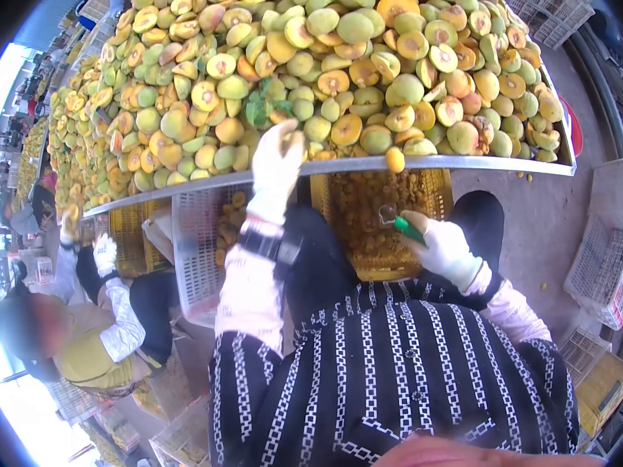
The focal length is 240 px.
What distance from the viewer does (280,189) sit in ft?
1.11

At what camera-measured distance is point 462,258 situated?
30.3 cm

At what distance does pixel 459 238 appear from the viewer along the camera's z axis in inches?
12.86

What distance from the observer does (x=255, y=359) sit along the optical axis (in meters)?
0.24

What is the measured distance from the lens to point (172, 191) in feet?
1.67

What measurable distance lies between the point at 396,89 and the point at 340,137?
0.14 meters

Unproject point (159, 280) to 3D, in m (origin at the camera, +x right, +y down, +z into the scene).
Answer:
(-0.578, 0.177, 0.756)

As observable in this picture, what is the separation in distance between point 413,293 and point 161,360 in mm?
1032

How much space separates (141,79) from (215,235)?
672 mm

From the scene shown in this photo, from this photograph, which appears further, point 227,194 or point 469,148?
point 227,194

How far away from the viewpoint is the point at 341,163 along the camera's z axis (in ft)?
1.30

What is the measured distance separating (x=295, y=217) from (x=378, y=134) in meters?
0.21

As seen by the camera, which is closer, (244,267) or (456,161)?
(244,267)

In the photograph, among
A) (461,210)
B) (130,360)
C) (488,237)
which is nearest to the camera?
(488,237)

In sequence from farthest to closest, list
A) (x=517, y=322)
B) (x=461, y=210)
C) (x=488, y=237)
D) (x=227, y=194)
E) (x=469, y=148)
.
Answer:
(x=227, y=194), (x=461, y=210), (x=488, y=237), (x=469, y=148), (x=517, y=322)

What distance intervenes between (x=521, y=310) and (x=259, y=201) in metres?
0.44

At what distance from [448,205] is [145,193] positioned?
813mm

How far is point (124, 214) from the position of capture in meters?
1.00

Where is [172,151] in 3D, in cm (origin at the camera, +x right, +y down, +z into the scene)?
(-31.1, -18.1, 44.3)

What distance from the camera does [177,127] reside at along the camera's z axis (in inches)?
15.71

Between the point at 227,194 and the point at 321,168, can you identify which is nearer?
the point at 321,168

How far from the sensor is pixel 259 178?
347 mm

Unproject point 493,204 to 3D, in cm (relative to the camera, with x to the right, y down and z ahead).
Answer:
(38.5, -6.3, 39.6)
